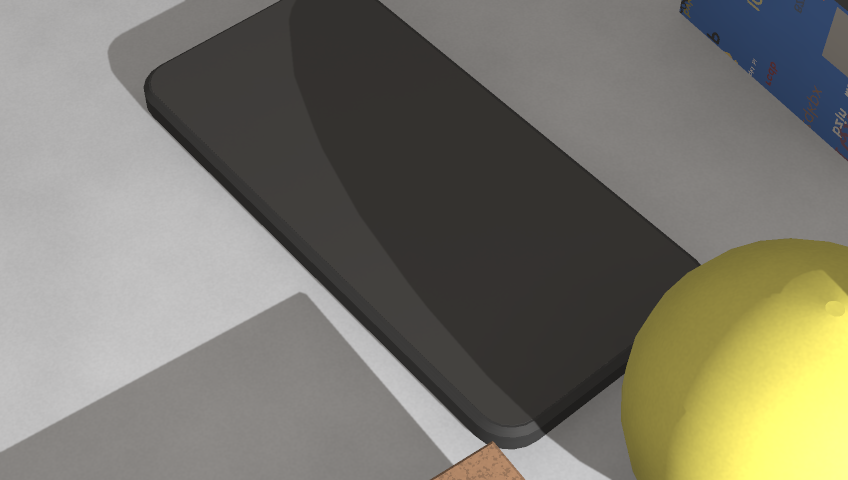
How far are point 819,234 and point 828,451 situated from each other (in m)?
0.11

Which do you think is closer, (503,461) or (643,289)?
(503,461)

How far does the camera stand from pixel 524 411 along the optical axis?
307mm

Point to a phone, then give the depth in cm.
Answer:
(423, 208), 34.2 cm

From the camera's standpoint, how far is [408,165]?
1.149 ft

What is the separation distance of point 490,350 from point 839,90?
0.11 metres

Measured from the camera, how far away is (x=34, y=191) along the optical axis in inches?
13.94

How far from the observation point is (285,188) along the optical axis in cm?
34.5

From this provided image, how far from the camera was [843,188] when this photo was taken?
14.11 inches

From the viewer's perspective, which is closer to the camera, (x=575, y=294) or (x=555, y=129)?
(x=575, y=294)

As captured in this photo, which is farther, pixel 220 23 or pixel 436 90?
pixel 220 23

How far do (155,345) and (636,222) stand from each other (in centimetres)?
11.6

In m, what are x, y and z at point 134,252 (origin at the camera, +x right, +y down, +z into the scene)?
(-0.069, 0.003, 0.342)

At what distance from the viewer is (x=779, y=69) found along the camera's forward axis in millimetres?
370

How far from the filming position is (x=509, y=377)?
31.2 centimetres

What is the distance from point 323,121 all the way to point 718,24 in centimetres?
11.1

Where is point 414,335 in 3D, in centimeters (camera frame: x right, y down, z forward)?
(-0.2, 2.1, 31.9)

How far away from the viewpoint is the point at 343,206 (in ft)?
1.12
